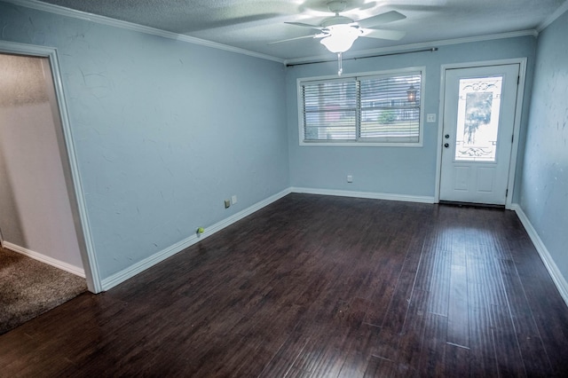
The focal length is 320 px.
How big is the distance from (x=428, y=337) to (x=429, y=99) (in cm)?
376

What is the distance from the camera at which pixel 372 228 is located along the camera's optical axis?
13.8 feet

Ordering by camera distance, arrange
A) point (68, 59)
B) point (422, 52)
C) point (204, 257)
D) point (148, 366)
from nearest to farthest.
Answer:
point (148, 366) < point (68, 59) < point (204, 257) < point (422, 52)

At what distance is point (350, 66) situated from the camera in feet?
17.2

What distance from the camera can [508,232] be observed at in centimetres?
385

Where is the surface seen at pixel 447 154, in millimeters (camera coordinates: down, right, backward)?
(-520, 2490, -4918)

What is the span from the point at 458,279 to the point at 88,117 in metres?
3.53

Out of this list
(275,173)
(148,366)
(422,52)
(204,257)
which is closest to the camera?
(148,366)

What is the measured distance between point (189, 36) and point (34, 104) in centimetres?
169

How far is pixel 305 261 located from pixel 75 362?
207 centimetres

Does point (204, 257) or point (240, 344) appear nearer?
point (240, 344)

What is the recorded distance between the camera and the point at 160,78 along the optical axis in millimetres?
3400

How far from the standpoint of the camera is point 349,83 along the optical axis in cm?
540

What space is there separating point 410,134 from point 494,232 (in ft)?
6.41

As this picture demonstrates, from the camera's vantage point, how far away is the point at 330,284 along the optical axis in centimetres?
292

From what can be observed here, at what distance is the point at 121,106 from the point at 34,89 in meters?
0.73

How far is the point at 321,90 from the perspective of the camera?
5.67 meters

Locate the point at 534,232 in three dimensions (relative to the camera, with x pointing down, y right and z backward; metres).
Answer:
(0.48, 2.78, -3.58)

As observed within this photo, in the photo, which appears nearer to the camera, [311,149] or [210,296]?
[210,296]

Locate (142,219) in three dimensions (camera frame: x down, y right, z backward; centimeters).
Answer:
(31, -145, -330)

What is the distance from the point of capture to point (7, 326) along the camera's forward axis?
8.28 feet

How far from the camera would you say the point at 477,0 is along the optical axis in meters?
2.75

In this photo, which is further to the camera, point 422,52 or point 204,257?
point 422,52
